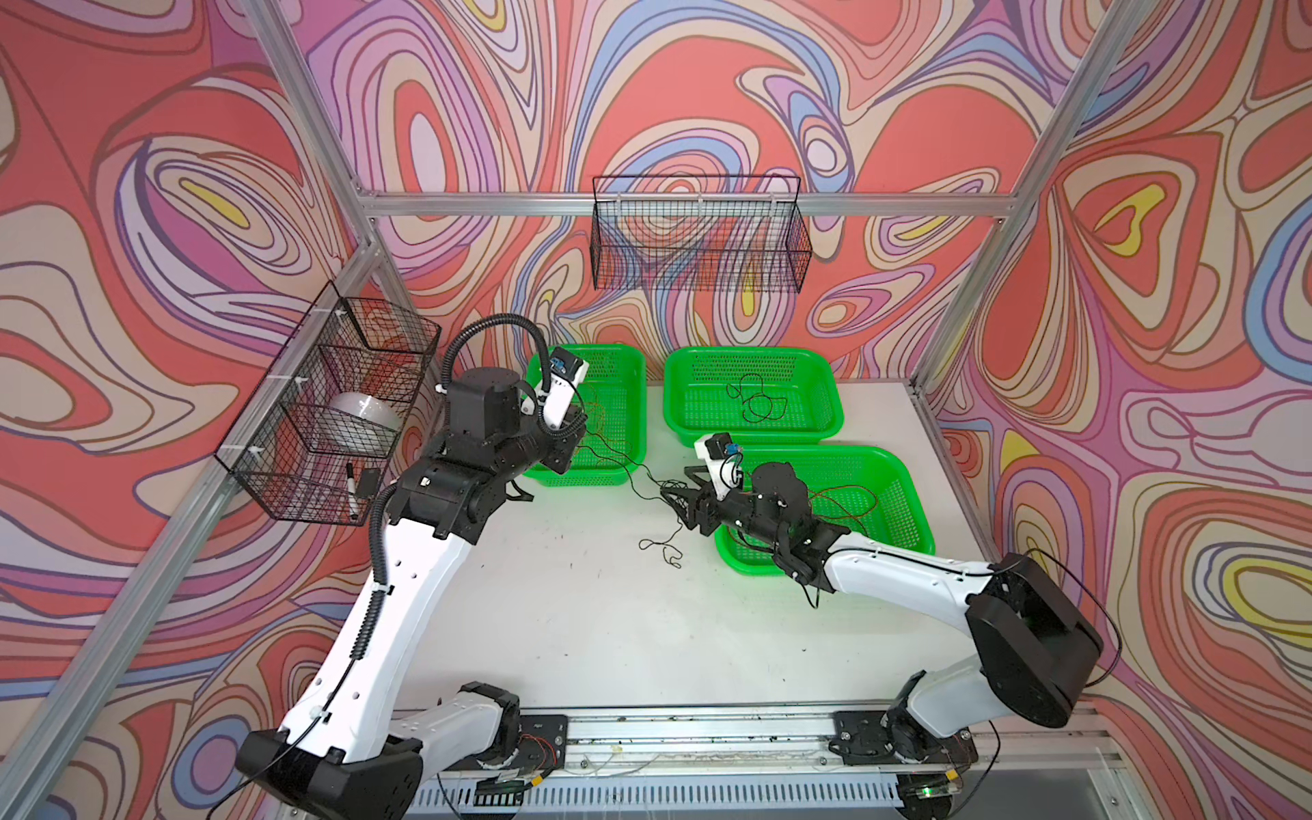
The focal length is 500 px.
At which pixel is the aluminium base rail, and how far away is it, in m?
(788, 764), 0.731 m
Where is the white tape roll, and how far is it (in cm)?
(354, 417), 70.6 cm
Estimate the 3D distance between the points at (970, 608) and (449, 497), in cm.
48.3
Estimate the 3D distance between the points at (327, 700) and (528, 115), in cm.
86.7
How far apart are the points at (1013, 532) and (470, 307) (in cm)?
120.5
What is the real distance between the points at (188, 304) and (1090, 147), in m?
1.306
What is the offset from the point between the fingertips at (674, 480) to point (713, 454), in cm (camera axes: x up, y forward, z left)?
4.6, -10.0, -5.2
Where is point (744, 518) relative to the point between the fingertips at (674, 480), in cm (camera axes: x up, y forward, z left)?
-4.5, -9.7, -9.8
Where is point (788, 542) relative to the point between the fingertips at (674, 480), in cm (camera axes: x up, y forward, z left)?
-6.6, -15.9, -14.4
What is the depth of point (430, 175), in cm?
89.8
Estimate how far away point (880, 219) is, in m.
0.987
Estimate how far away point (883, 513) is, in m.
0.992
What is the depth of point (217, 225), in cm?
63.6
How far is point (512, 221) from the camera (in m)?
0.975
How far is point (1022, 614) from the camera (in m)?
0.506
